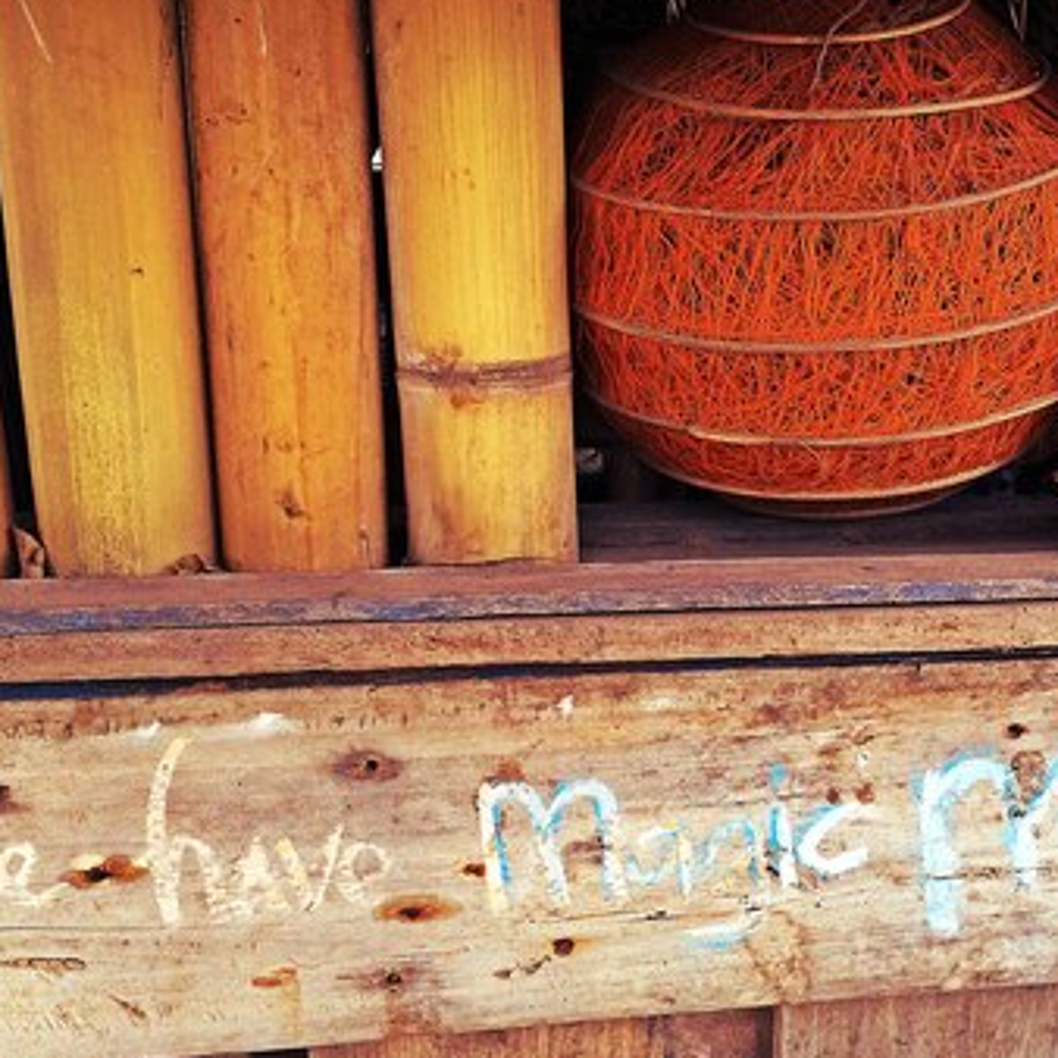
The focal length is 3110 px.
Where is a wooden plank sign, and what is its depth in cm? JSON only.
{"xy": [737, 831], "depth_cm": 178.3}
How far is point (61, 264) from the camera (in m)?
1.653
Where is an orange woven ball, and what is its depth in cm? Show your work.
Position in the image: (837, 245)
Edge pixels: (680, 477), (987, 14)
Size in the image = √((987 − 680)² + (477 − 14)²) = 556 px
Real size ≈ 30.1 cm
Depth = focal length × real size ÷ size in the image = 3110 × 30.1 ÷ 556 = 168.4 cm
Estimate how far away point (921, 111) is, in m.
1.666
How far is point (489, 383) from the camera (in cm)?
171.3
